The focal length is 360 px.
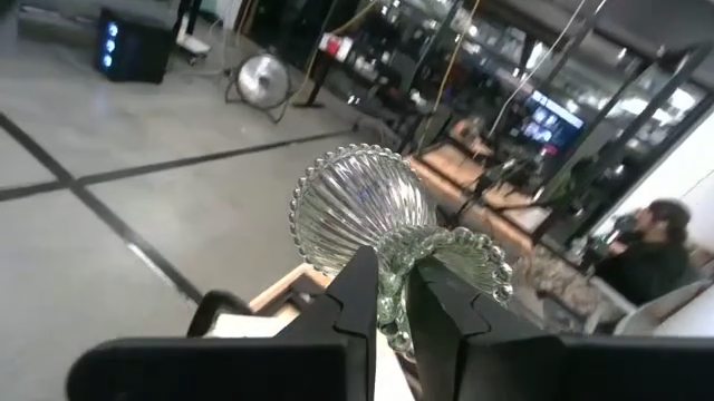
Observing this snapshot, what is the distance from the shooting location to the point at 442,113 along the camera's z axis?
144.14 inches

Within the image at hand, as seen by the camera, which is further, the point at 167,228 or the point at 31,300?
the point at 167,228

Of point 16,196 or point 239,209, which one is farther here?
point 239,209

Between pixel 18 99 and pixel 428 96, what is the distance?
3.18m

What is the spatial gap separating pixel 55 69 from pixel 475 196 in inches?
117.51

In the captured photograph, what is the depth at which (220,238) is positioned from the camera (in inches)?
78.47

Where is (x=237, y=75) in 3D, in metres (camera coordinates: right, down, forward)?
(-1.139, -1.201, 3.355)

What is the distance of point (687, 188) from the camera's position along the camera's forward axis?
3175 mm

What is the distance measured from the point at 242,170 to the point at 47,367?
169.9cm

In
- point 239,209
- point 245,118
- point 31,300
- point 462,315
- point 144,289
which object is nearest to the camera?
point 462,315

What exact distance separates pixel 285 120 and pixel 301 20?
1.12m

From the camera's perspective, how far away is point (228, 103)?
11.532ft

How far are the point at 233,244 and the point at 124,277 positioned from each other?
0.57m

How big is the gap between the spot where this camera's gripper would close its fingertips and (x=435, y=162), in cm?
201.7

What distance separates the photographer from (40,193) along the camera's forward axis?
5.485 ft

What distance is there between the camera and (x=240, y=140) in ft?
9.83

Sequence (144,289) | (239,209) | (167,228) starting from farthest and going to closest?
(239,209), (167,228), (144,289)

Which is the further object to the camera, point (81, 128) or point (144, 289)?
point (81, 128)

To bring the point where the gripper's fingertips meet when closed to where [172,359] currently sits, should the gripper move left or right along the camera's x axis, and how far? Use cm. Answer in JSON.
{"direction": "left", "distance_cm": 2.9}

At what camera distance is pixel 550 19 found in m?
3.23

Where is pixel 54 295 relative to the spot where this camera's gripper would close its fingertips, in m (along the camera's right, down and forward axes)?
(-1.150, 0.324, 1.227)

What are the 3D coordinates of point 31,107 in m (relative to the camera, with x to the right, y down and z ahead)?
(-1.937, -0.572, 2.118)

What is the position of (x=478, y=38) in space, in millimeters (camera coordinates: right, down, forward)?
(1140, -1594, 3459)

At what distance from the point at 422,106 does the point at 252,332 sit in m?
3.52

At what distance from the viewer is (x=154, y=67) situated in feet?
9.77

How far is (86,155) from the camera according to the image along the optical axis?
2007 millimetres

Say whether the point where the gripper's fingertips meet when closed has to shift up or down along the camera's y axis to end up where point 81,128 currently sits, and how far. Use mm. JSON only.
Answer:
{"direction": "up", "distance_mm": 478}
